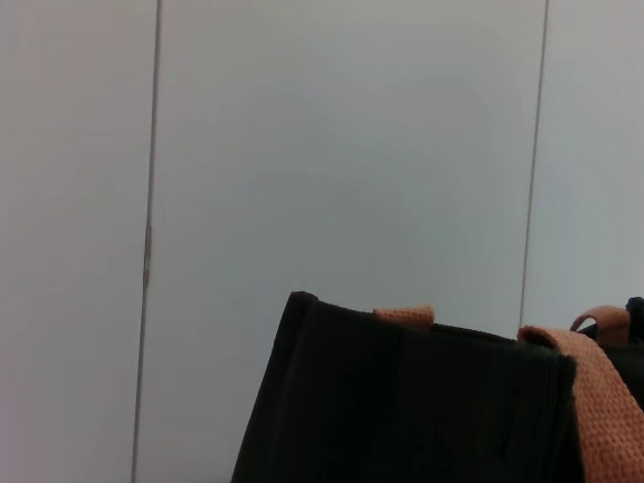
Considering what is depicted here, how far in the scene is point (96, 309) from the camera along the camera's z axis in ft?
1.60

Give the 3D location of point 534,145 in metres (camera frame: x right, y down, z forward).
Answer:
(0.227, -0.102, 0.726)

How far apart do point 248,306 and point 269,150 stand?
12.9cm

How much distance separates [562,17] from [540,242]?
0.24 metres

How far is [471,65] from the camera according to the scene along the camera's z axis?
2.186 ft

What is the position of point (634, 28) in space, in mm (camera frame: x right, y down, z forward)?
(370, -253, 810)

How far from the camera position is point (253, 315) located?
1.818ft

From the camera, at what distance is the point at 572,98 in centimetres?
75.6

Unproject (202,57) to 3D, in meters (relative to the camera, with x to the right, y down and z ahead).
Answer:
(-0.090, -0.140, 0.514)

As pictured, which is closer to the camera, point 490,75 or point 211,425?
point 211,425

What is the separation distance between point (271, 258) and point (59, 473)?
0.22 metres

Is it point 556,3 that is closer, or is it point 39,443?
point 39,443

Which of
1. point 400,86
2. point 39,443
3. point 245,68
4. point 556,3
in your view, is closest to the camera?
point 39,443

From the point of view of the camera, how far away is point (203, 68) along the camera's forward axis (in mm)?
515

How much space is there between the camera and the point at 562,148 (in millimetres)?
752

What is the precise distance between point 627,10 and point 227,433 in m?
0.66

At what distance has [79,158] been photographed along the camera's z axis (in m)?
0.47

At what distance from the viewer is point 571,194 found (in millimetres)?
766

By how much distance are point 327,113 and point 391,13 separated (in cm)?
11.4

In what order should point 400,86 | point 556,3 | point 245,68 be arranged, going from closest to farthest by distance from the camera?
point 245,68 < point 400,86 < point 556,3

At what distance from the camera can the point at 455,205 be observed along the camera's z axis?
66.6 centimetres

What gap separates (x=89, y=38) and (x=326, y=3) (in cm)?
20.1
